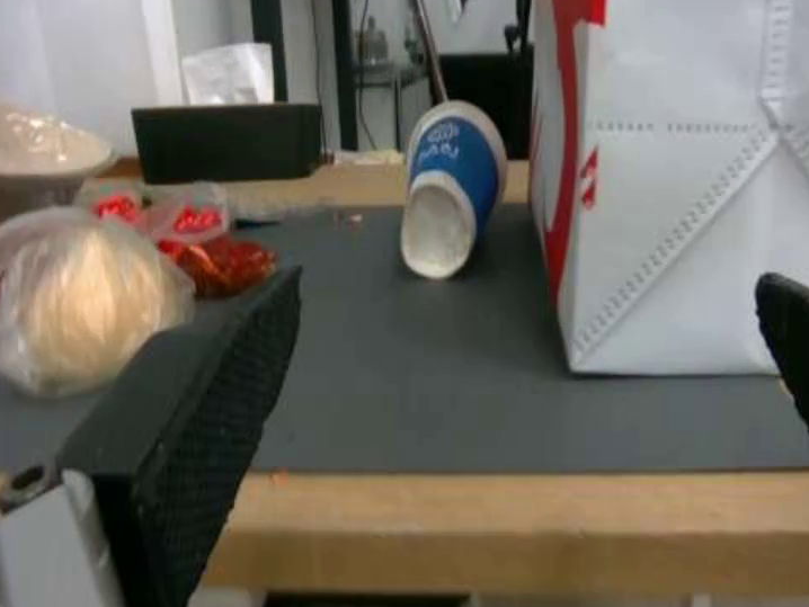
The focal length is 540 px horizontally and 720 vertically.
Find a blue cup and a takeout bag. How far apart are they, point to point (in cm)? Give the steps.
Blue cup: pixel (450, 185), depth ≈ 39.3 cm
Takeout bag: pixel (748, 136), depth ≈ 24.7 cm
Offset in the image plane ≈ 14.5 cm
Depth offset = 39.3 − 24.7 = 14.6 cm
Total distance = √(offset in the image plane² + depth offset²) = √(14.5² + 14.6²) = 20.6 cm
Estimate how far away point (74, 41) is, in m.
0.769
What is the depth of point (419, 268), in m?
0.407
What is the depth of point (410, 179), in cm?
42.9
